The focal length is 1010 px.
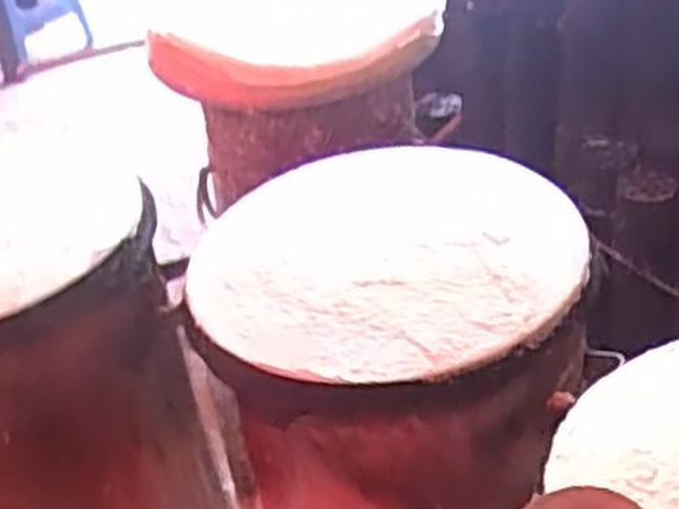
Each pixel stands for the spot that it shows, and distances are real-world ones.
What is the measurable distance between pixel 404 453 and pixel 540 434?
12.9 cm

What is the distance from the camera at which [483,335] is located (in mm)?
873

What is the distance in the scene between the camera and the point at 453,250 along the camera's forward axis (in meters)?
0.992

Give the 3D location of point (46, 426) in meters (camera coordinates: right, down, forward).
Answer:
(-0.306, 0.184, 1.121)

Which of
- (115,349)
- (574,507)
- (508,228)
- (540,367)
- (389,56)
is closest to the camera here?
(574,507)

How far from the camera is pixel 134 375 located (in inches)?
44.70

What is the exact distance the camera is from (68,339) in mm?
1098

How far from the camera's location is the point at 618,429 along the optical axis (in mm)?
746

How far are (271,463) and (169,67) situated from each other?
595mm

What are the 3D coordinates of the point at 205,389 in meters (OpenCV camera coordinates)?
(-0.227, 0.233, 1.782)

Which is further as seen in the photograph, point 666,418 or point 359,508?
point 359,508

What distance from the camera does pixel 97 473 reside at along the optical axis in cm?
113.2

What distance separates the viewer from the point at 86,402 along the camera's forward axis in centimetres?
112.8

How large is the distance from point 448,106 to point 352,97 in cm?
91.5

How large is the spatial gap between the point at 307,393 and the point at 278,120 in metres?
0.555

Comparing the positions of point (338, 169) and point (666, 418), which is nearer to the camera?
point (666, 418)

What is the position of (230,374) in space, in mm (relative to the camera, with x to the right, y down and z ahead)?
(-94, 106, 910)

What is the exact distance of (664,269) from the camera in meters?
1.797

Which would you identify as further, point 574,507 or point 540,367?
point 540,367

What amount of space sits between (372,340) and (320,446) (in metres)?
0.127

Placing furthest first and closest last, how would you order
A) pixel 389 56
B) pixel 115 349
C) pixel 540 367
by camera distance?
pixel 389 56 > pixel 115 349 > pixel 540 367

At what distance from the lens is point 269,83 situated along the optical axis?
1.267 meters

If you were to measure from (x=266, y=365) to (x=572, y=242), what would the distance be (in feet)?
1.027
